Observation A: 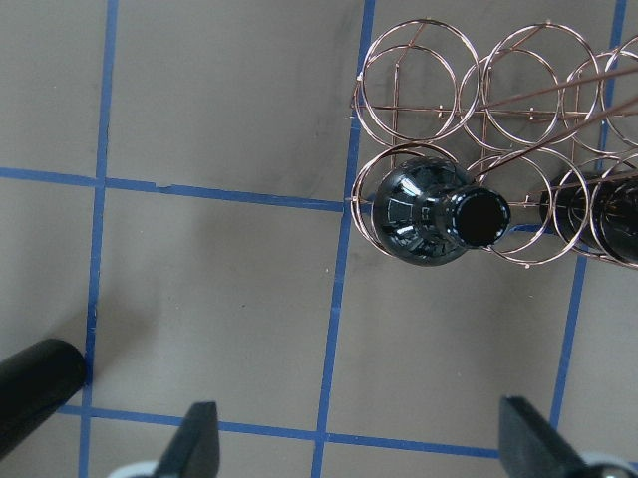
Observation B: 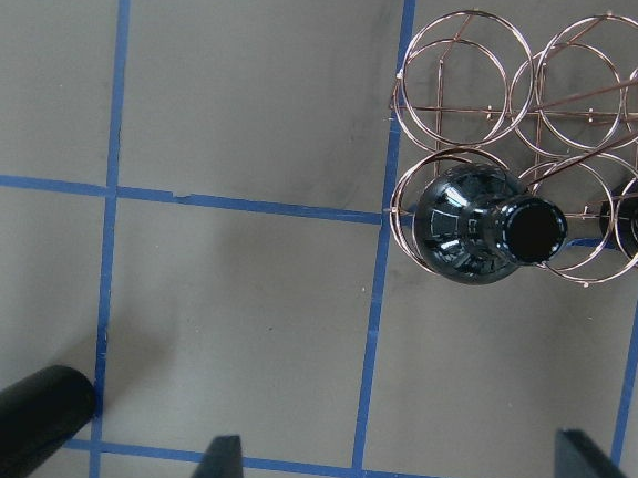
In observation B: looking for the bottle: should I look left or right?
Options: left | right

right

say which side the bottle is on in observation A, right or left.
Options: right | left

right

